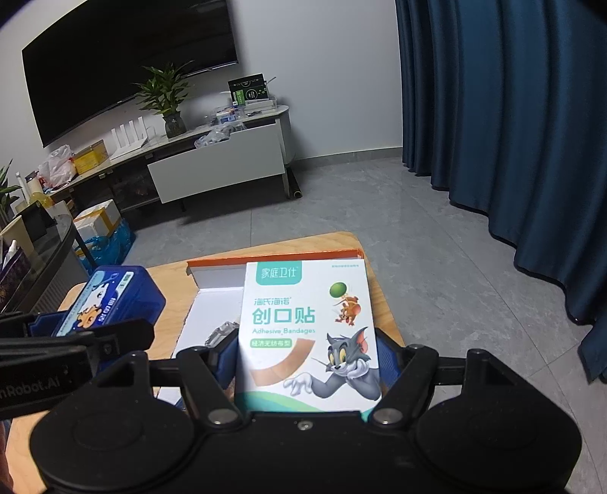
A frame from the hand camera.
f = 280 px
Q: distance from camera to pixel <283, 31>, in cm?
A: Its depth is about 114.2 centimetres.
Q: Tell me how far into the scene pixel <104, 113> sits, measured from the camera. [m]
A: Depth: 1.211 metres.
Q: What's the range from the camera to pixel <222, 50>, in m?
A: The depth is 1.125 metres.
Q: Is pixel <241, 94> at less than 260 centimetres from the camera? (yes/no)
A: yes
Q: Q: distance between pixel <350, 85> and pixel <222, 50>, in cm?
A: Close to 75.2 centimetres.
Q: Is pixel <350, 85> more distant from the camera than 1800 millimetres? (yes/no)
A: no
